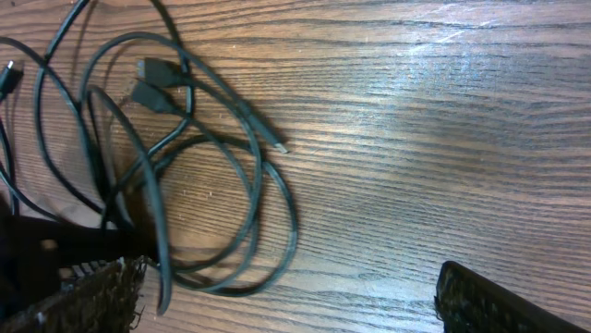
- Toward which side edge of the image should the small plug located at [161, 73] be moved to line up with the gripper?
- right
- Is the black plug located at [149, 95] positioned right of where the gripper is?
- no
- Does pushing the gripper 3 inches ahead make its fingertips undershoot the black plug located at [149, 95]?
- yes
